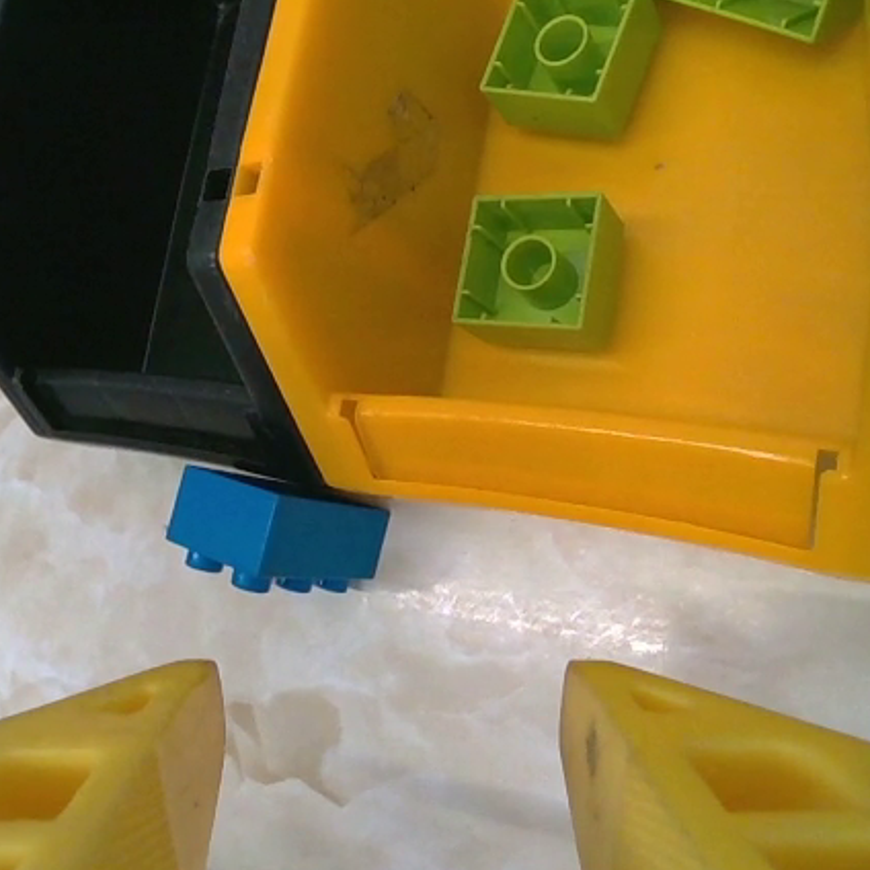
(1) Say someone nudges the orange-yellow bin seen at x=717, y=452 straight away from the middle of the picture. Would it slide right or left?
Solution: right
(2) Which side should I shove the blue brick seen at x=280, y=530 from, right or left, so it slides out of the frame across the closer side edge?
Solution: right
